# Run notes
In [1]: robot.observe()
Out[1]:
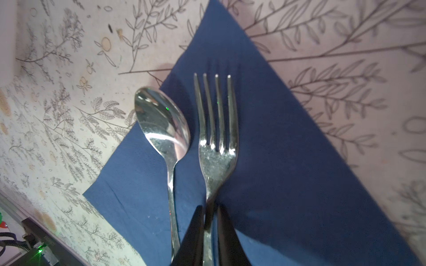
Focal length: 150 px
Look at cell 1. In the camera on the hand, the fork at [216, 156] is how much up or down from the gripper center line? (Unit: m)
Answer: up by 0.038 metres
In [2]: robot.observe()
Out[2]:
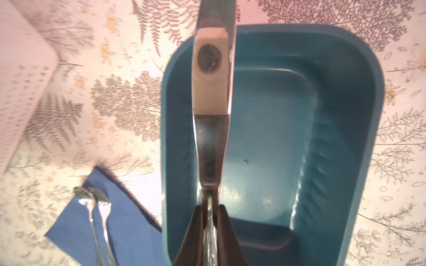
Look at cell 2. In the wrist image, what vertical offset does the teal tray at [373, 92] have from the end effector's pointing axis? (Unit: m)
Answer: up by 0.063 metres
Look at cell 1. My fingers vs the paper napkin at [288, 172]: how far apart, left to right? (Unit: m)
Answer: right by 0.038 metres
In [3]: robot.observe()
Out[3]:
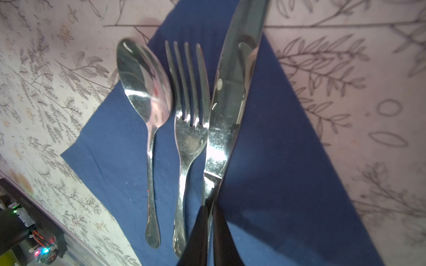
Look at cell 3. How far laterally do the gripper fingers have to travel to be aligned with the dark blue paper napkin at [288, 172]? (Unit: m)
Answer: right by 0.038 metres
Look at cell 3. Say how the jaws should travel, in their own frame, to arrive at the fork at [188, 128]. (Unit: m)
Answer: left by 0.011 metres, up by 0.050 metres, forward by 0.015 metres
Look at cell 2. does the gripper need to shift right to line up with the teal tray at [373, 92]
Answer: yep
